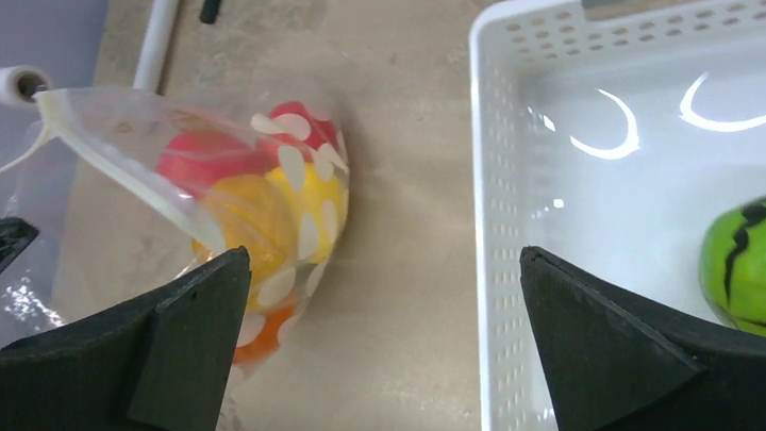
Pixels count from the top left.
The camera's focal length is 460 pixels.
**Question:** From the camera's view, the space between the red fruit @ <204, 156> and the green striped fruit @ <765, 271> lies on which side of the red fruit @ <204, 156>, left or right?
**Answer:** right

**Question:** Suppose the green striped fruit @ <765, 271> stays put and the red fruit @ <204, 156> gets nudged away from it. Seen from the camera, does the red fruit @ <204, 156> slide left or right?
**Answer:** left

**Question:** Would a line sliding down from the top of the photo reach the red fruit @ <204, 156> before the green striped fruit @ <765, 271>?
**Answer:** yes

